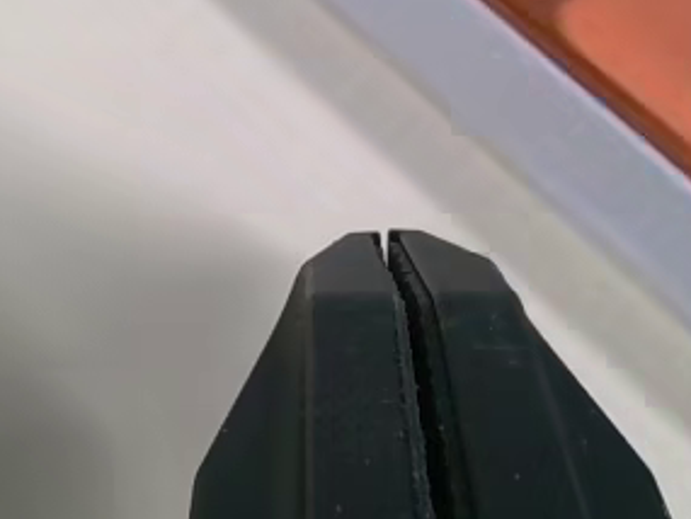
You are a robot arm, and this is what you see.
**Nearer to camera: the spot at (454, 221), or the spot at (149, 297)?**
the spot at (149, 297)

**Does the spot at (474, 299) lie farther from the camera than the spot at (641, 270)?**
no

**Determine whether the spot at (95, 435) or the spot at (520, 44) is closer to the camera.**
the spot at (95, 435)

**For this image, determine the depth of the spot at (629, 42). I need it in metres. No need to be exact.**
approx. 0.16 meters

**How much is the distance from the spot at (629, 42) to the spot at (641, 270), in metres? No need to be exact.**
approx. 0.04 meters

